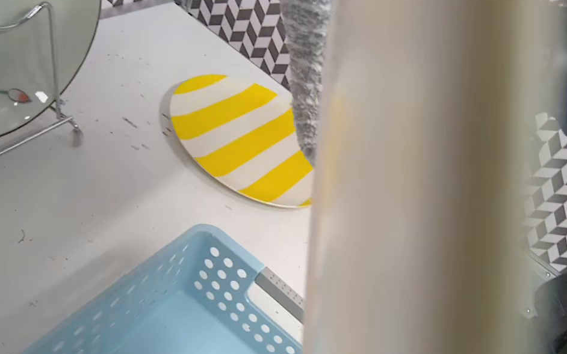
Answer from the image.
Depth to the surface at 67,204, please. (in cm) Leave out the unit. 40.2
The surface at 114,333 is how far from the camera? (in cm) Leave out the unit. 30.8
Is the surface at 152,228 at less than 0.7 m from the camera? yes
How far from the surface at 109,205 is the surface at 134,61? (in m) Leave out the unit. 0.272
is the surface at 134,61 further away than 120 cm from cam no
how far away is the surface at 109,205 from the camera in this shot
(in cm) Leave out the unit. 42.3
